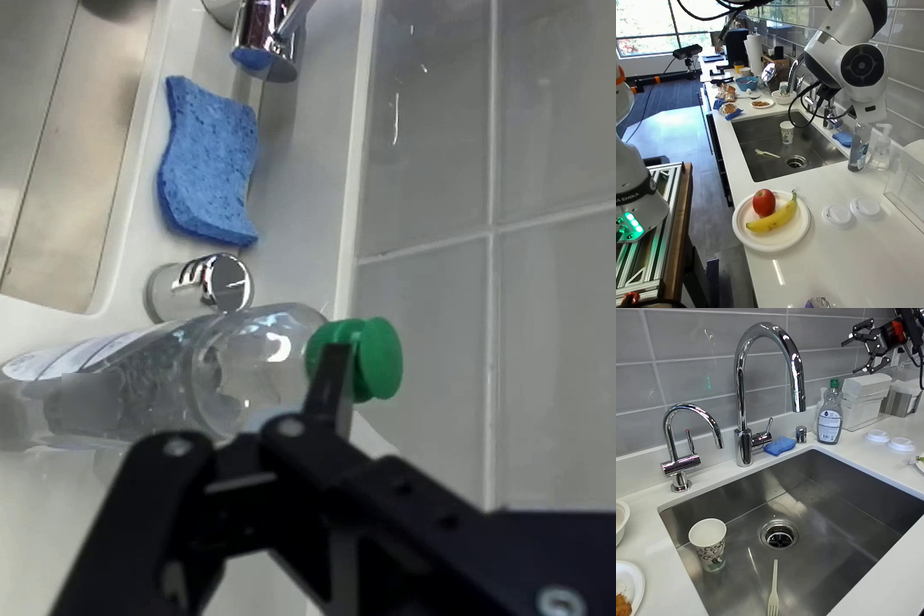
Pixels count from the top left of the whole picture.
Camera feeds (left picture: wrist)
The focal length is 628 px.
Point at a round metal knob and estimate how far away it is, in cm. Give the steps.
Pixel: (200, 286)
Edge pixels: (144, 294), (251, 278)
Span in the image = √((251 − 144)² + (294 − 278)²) = 108 px
True span ≈ 6.6 cm
Depth = focal length × true span ÷ span in the image = 628 × 6.6 ÷ 108 = 38.4 cm
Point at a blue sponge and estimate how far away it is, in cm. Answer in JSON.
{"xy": [207, 163], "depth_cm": 43.3}
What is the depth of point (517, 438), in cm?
31.3
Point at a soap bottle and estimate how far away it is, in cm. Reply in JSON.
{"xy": [170, 377], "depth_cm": 23.2}
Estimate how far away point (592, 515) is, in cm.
9.7
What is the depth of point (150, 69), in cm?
43.6
